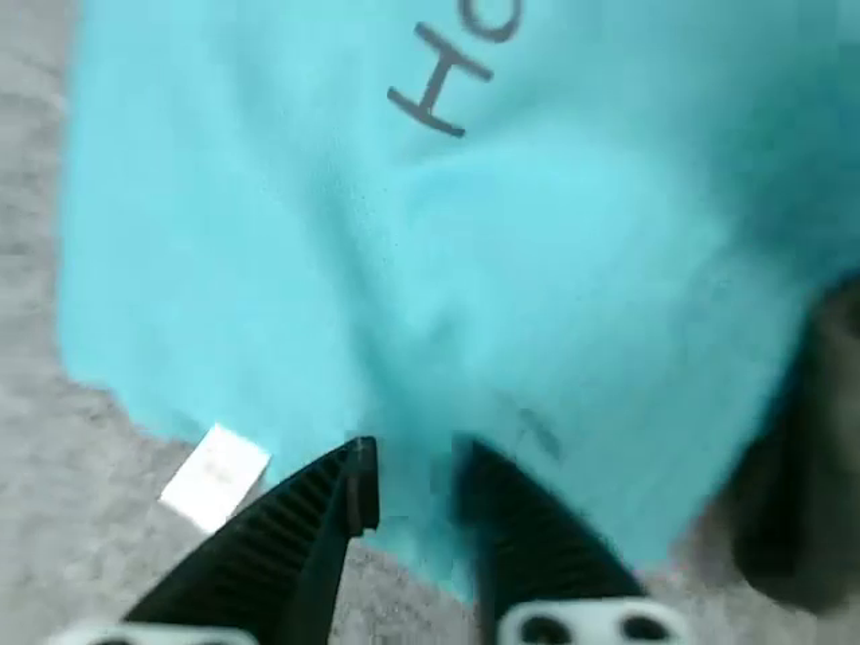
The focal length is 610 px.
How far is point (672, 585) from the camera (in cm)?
15.3
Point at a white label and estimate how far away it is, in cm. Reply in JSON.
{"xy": [217, 473], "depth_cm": 14.9}
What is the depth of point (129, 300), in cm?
13.2
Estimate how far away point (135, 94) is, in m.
0.123
